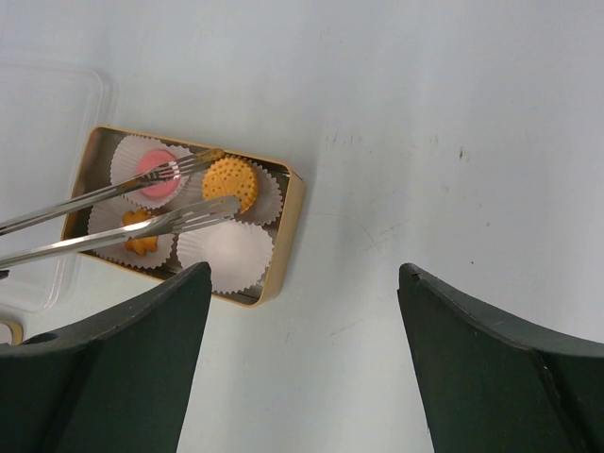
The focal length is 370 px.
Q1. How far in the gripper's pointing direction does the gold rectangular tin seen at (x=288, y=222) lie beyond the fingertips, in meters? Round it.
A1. 0.11 metres

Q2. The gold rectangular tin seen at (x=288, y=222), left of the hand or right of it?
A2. left

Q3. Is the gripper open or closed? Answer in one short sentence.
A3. The gripper is open.

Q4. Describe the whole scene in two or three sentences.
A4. A gold-edged rectangular box with paper liners sits on a light grey surface, holding a pink round item and orange-yellow pieces, while one liner looks empty. A pair of metal tongs reaches over the box from the left, next to a clear plastic lid or tray. Two dark gripper fingers are visible at the bottom of the view.

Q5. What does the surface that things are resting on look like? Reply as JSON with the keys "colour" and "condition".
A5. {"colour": "light grey", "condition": "scuffed, with small marks and scratches"}

